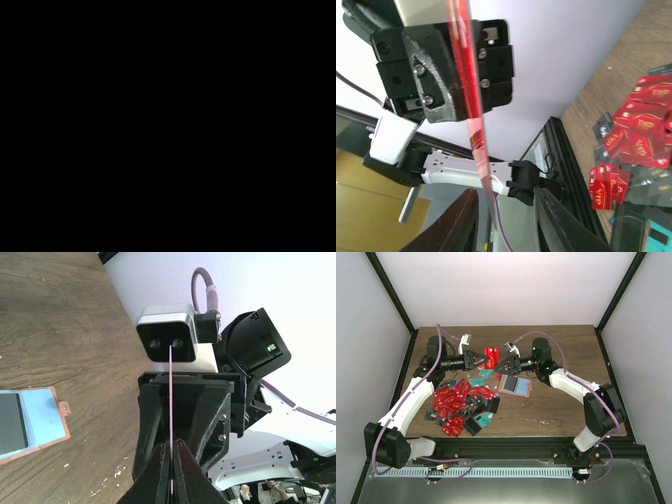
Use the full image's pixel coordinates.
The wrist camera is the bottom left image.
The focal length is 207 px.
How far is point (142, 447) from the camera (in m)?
0.14
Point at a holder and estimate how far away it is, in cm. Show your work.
Location: (31, 423)
Opposite edges: (31, 388), (35, 450)
Apparent size = √((35 − 31)² + (450 − 388)²) = 62 px
Actual size ≈ 10.5 cm
Distance from the camera = focal length × actual size ÷ apparent size = 207 × 10.5 ÷ 62 = 35.1 cm
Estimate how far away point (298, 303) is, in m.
0.63
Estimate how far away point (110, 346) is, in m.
0.60
